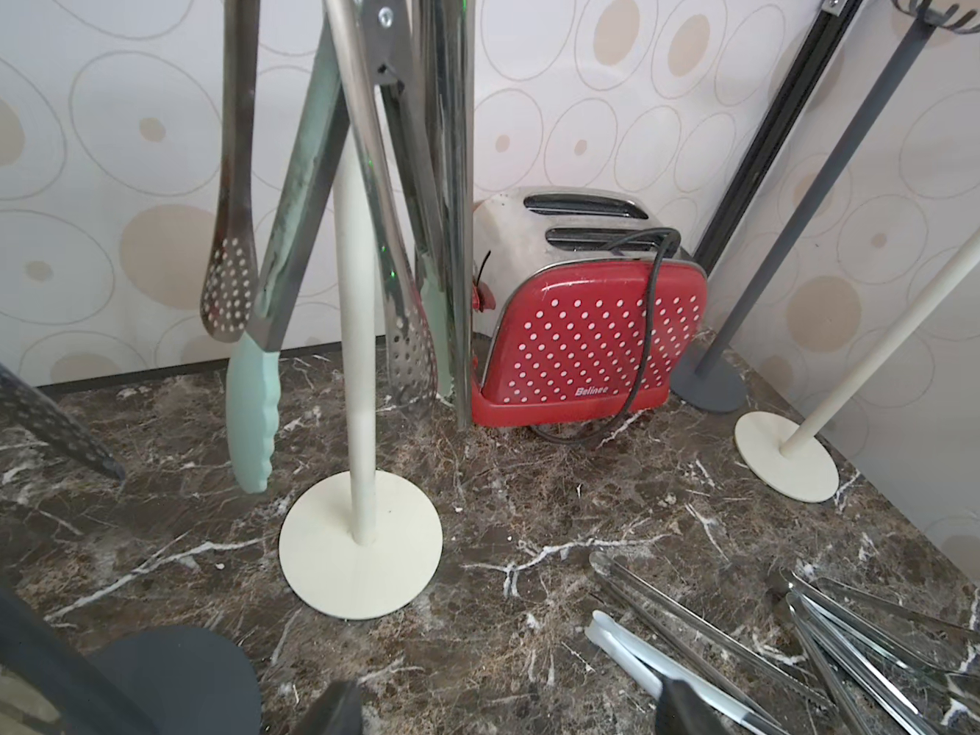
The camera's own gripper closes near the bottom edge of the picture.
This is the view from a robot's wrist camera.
Operator: How far in front of the tool tip does the shiny steel tong near <363, 59> sit along the gripper's pointing direction, ignoring sideways offset?
Robot: 0.130m
Operator: How far left/right must the TCP travel to sit in line with the shiny steel tong near <363, 59>?
Robot: Left by 0.046m
Operator: In the gripper's frame of reference, is the shiny steel tong near <363, 59> up or down from the jaws' axis, and how much?
Robot: Up by 0.116m
